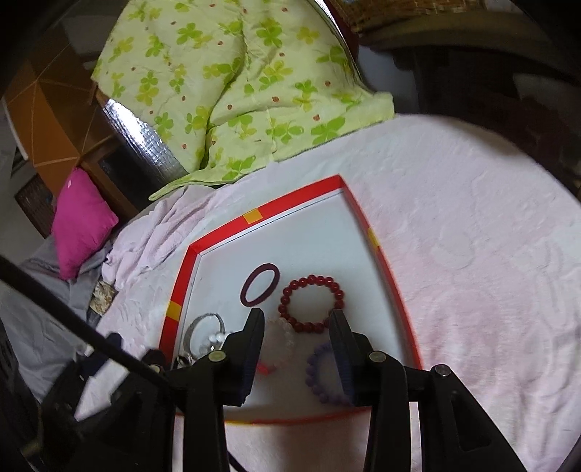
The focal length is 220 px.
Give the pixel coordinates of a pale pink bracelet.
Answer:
[279, 337]

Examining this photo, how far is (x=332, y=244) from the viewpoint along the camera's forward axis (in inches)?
9.56

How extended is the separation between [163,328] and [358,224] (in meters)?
0.274

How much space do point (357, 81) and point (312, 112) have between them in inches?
9.26

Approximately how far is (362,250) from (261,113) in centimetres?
59.2

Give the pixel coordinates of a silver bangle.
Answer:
(203, 328)

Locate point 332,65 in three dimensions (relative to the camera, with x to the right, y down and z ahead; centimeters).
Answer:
(12.1, -60.0, 50.6)

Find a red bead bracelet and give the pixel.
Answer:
(310, 303)

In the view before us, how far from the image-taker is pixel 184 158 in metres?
0.701

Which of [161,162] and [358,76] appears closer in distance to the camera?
[358,76]

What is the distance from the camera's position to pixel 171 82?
0.525m

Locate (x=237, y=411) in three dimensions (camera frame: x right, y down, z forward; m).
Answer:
(-0.052, 0.143, 0.164)

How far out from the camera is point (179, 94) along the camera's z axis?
555mm

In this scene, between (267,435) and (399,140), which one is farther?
(399,140)

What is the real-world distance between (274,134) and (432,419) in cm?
67.1

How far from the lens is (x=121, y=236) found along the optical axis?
0.594 meters

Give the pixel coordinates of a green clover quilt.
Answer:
[236,80]

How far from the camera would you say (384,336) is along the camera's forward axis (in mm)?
159

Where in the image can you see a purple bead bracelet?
[321,377]

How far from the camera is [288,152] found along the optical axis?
0.498 metres

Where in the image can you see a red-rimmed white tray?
(290,198)

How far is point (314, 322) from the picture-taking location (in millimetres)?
192

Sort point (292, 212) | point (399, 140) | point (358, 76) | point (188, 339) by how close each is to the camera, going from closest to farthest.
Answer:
point (188, 339), point (292, 212), point (399, 140), point (358, 76)
